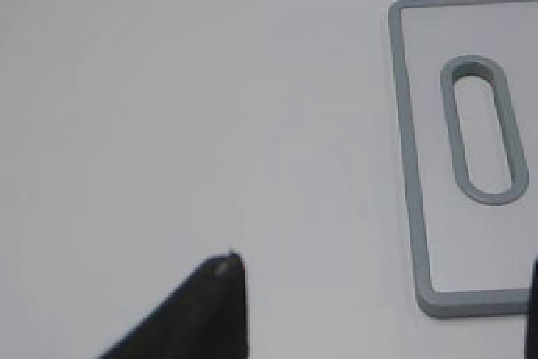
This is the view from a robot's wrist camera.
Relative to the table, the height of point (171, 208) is 0.0cm.
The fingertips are 23.1cm off the table.
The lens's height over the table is 34.2cm.
